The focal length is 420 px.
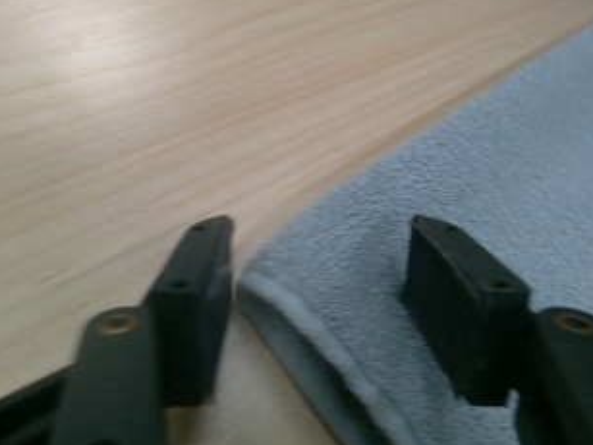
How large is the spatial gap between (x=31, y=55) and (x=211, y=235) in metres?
0.107

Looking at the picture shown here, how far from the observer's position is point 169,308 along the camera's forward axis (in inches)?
2.68

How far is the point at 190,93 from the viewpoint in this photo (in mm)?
147

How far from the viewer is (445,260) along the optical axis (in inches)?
3.19

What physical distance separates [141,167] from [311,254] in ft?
0.206

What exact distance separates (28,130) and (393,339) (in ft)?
0.393

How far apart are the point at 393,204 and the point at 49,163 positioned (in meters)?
0.100

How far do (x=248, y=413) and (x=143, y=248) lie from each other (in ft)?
0.166

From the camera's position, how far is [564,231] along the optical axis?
14.1 centimetres

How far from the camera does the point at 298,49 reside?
17.6 centimetres

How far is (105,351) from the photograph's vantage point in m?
0.059

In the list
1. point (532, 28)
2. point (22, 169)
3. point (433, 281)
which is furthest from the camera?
point (532, 28)

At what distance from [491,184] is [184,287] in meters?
0.114

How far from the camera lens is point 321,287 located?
0.095 meters

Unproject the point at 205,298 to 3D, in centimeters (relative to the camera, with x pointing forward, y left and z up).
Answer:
(7.1, 1.6, -1.3)

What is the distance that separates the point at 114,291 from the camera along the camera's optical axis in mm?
105

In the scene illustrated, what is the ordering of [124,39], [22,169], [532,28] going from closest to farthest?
[22,169] < [124,39] < [532,28]

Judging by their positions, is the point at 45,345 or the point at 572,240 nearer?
the point at 45,345

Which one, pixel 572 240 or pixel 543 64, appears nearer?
pixel 572 240

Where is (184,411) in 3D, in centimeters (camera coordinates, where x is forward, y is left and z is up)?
(9.1, 2.5, -4.1)

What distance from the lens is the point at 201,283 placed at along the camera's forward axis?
0.231 ft

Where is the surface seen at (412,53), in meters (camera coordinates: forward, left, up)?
(0.196, -0.053, 0.078)

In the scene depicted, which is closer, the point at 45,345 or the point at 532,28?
the point at 45,345
